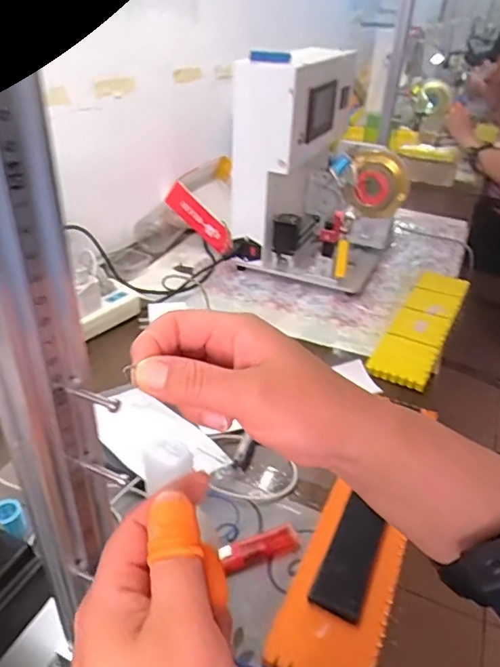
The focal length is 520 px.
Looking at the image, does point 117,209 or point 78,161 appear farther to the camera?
point 117,209

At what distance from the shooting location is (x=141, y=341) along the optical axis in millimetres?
267

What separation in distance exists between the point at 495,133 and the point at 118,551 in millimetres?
1931

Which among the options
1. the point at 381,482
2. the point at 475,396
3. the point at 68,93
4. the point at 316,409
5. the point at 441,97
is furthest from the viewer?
the point at 441,97

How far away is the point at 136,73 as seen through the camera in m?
0.950

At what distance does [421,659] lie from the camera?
89.1 cm

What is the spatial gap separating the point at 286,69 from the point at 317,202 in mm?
337

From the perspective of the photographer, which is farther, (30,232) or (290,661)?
(290,661)

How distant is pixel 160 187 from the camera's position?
1124 millimetres

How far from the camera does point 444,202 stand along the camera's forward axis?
1.315 m

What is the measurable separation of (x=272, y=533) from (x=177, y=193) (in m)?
0.709

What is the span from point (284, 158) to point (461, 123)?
118.6cm

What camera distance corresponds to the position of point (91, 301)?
741 millimetres

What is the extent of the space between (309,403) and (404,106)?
1929 millimetres

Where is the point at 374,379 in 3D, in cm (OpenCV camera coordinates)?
(16.6, 6.2, 69.1)

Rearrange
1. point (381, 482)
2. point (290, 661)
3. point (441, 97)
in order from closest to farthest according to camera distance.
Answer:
point (381, 482) < point (290, 661) < point (441, 97)

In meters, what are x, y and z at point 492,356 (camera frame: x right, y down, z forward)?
(0.770, 0.072, 1.645)

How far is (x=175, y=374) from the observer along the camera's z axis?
254 millimetres

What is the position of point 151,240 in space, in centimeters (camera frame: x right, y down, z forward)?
(-19.1, -18.0, 100.4)

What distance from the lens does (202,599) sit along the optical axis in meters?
0.208

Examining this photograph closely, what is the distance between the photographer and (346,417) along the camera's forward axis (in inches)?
10.36

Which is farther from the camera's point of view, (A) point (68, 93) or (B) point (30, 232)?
(A) point (68, 93)

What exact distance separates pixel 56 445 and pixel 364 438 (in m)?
0.153
